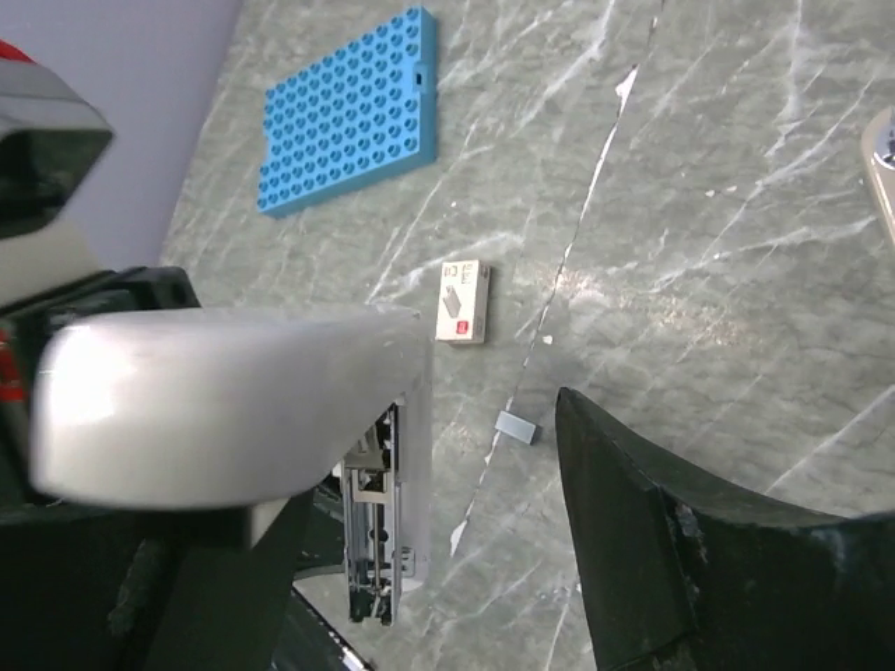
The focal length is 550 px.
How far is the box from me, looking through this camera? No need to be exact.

~362 mm

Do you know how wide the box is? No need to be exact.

~32 mm

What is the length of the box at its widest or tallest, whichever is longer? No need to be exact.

~54 mm

